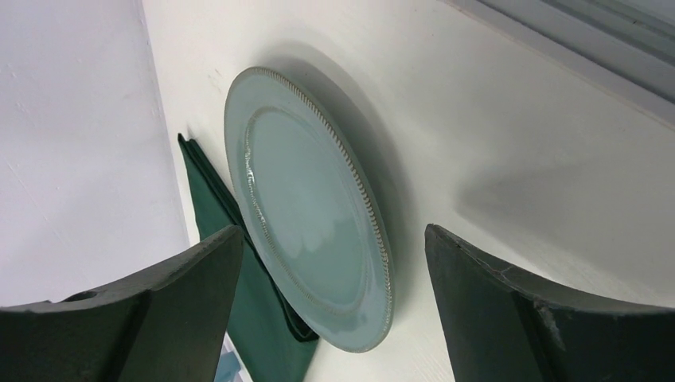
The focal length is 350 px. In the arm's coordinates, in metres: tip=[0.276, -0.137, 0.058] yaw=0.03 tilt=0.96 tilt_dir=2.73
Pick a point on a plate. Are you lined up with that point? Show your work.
Plate: at (303, 194)
Going straight down, the gripper lands at: (410, 194)
Error right in the picture ≈ -0.095 m
Error up in the picture ≈ -0.043 m
Picture right, in the arm's axes = (cos(yaw), sin(yaw)) = (cos(0.03), sin(0.03)) = (1.000, 0.030)
Picture up, in the arm's axes = (-sin(yaw), cos(yaw)) = (-0.030, 1.000)
Move = error right × picture right + error up × picture up = -0.095 × (1.000, 0.030) + (-0.043) × (-0.030, 1.000) = (-0.094, -0.046) m
New position = tip + move = (0.276, -0.137) + (-0.094, -0.046) = (0.182, -0.183) m
Length of the move = √((-0.094)² + (-0.046)²) = 0.105 m
Lined up (within 0.02 m)? 0.105 ≥ 0.02, so no
